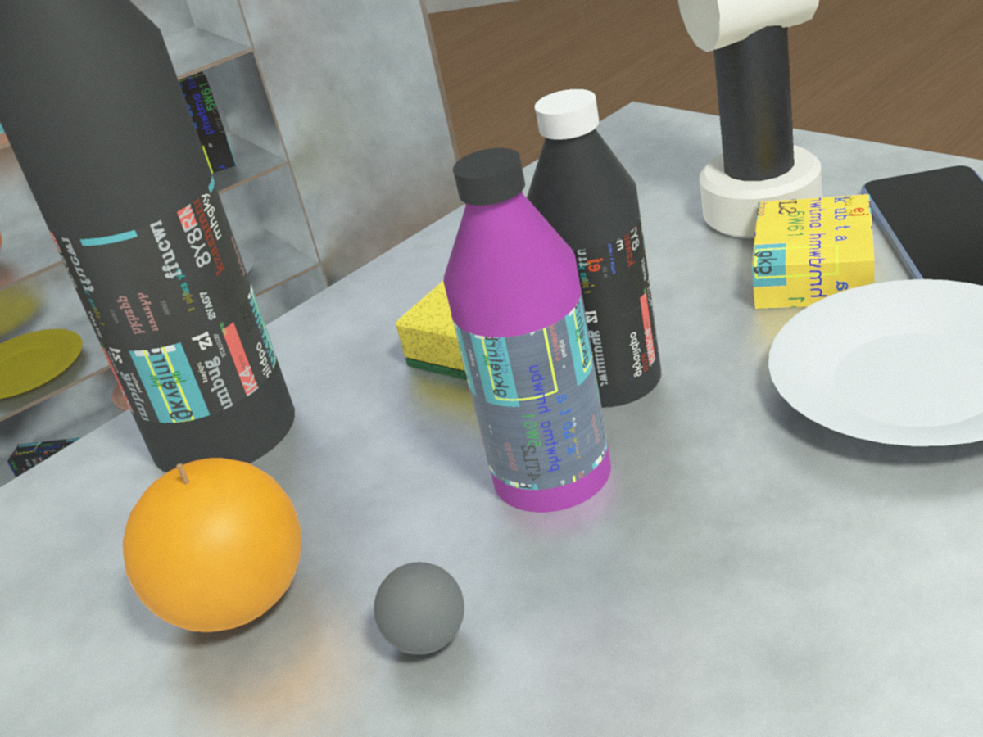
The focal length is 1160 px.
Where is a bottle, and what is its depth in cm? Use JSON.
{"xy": [599, 242], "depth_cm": 58.4}
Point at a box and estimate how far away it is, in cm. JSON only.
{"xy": [811, 250], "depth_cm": 67.7}
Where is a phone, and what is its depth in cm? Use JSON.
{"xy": [933, 221], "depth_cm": 72.0}
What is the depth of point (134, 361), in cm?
61.8
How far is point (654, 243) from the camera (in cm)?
78.2
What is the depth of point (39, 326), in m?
2.014
